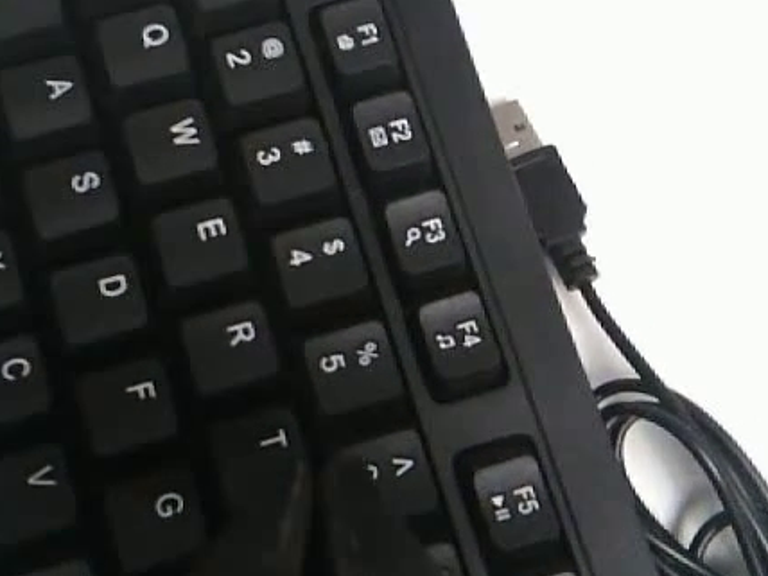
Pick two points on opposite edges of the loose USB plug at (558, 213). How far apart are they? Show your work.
Physical span ~ 4.0 cm
Endpoints: (514, 101), (586, 283)
Span in the image = sqrt((586 - 514)**2 + (283 - 101)**2) = 196 px
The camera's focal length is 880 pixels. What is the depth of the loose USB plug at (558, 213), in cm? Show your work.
Depth = focal length * physical span / span in the image = 880 * 4.0 / 196 = 18.0 cm
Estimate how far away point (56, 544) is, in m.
0.14
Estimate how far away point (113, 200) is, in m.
0.15
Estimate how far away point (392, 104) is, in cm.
15.7
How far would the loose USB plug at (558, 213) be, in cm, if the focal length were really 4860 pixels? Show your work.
Depth = focal length * physical span / span in the image = 4860 * 4.0 / 196 = 99.2 cm
